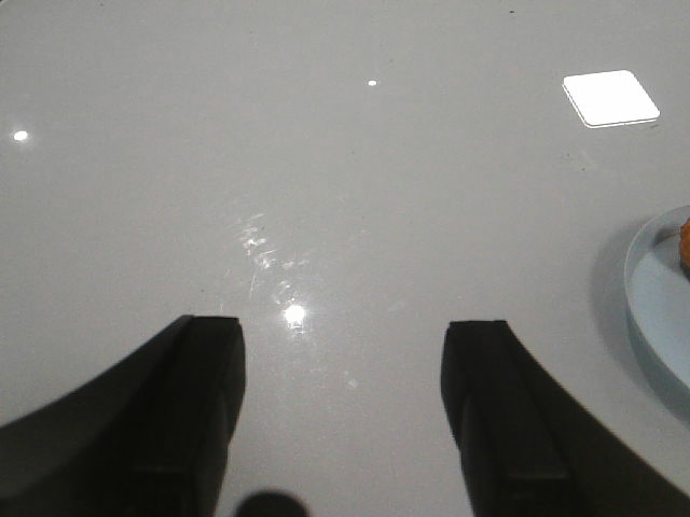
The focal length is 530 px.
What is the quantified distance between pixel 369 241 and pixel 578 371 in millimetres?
174

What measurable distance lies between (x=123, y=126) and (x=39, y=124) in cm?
8.7

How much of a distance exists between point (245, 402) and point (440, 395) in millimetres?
127

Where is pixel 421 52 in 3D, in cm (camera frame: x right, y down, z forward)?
(8.2, -19.9, 57.8)

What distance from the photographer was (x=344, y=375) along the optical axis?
1.165 feet

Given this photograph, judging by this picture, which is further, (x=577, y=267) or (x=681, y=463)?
(x=577, y=267)

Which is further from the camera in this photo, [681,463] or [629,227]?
[629,227]

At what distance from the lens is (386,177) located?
46.6 cm

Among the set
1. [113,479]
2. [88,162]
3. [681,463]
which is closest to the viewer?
[113,479]

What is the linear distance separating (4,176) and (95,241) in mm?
133

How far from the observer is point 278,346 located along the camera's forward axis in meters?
0.370

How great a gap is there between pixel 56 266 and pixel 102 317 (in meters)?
0.069

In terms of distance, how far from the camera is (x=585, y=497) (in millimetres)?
67

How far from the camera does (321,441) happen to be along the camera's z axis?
1.082ft

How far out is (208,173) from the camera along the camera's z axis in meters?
0.479

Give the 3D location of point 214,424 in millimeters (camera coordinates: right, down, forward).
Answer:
(-21, 31, 87)

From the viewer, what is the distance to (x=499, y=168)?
465 millimetres

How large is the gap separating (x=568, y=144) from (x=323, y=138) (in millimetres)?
223

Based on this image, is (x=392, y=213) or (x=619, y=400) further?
(x=392, y=213)

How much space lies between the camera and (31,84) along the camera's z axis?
0.574 m

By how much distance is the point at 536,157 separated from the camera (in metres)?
0.472

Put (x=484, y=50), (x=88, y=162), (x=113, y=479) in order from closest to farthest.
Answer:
(x=113, y=479)
(x=88, y=162)
(x=484, y=50)

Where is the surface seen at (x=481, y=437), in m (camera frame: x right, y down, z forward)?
(0.021, 0.032, 0.084)
